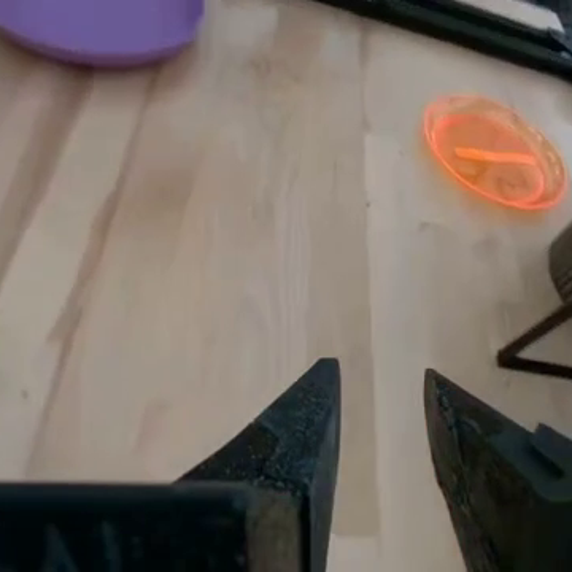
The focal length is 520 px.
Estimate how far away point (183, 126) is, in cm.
41.2
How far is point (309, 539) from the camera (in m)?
0.069
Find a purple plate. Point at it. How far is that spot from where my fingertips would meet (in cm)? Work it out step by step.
Where the fingertips would meet: pixel (375, 375), depth ≈ 10.9 cm
Purple plate: pixel (94, 32), depth ≈ 43.3 cm
Forward = object depth - fingertip depth = 43.3 - 10.9 = 32.4 cm
Right of the fingertips ≈ -20.6 cm
Down from the fingertips ≈ -23.5 cm
Total distance = √(forward² + right² + down²) = √(32.4² + (-20.6)² + (-23.5)²) = 45.0 cm
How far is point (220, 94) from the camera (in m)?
0.445
